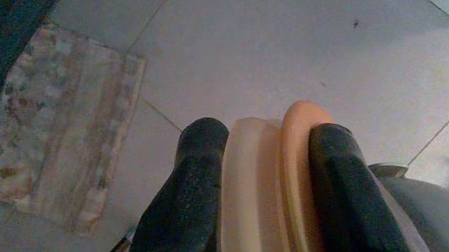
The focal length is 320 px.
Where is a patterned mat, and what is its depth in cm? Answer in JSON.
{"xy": [57, 118], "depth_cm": 70.8}
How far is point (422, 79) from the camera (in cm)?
59.7
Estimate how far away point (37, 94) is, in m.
0.709
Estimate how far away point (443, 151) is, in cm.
59.8
